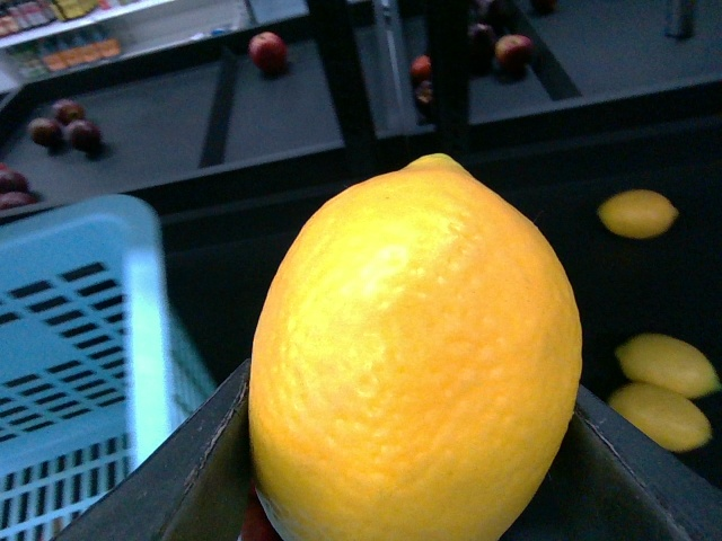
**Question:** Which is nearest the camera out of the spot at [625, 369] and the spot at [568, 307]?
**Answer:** The closer one is the spot at [568, 307].

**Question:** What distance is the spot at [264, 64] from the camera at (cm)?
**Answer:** 121.6 centimeters or so.

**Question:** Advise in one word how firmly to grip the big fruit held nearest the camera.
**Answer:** Gently

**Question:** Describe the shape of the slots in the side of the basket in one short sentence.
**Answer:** The slots are narrow and elongated.

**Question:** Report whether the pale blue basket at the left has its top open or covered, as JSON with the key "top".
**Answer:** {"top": "open"}

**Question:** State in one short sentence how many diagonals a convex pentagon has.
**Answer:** A convex pentagon has five diagonals.

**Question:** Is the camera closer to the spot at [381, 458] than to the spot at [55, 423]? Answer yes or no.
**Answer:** yes

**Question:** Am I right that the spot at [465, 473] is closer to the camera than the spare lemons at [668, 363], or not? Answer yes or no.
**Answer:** yes

